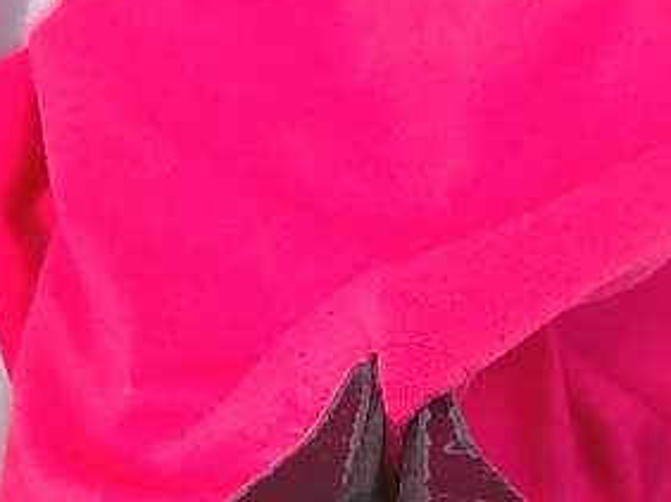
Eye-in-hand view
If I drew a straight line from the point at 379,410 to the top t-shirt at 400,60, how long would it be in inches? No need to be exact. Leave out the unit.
5
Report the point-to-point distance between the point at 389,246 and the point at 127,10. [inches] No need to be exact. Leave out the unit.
4
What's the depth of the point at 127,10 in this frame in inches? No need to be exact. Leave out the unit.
10
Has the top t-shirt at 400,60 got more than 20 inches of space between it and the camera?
no
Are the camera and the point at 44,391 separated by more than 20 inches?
no
